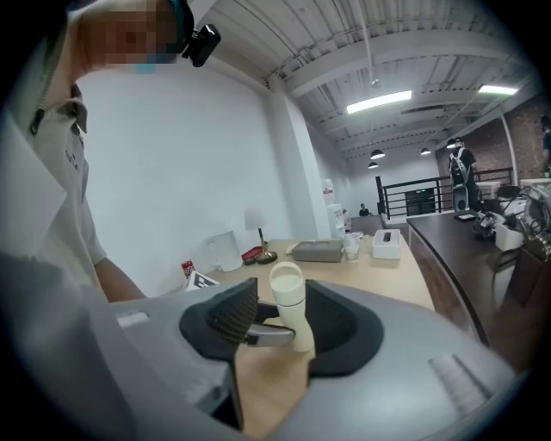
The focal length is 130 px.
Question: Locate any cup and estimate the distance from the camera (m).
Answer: (288, 306), 0.192 metres

